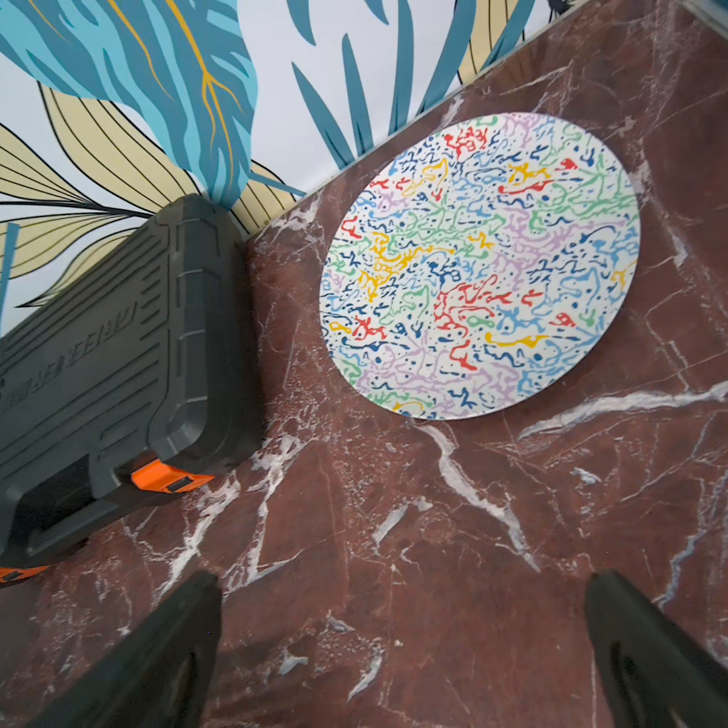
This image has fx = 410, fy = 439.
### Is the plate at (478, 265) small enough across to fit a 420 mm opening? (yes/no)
yes

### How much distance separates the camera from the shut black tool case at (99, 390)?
367 mm

